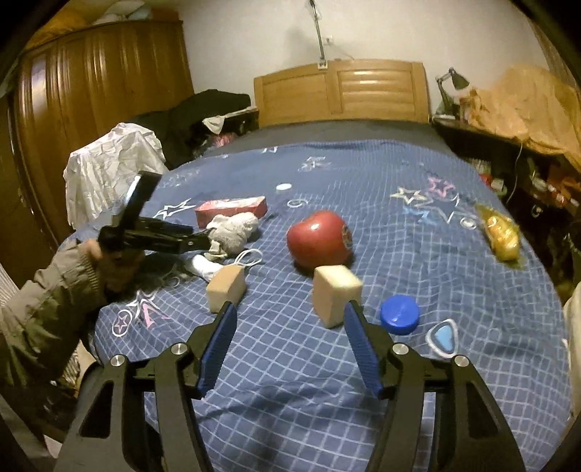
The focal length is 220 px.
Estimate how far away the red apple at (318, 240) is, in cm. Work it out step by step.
Actual size ≈ 7.6 cm
Opposite edges: (289, 249), (350, 232)
Size in pixels = √((350 − 289)² + (249 − 232)²) = 63 px
Depth = focal length × actual size ÷ size in pixels = 220 × 7.6 ÷ 63 = 26.5 cm
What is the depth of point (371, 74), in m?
1.269
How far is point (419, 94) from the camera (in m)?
1.183
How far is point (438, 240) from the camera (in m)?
0.264
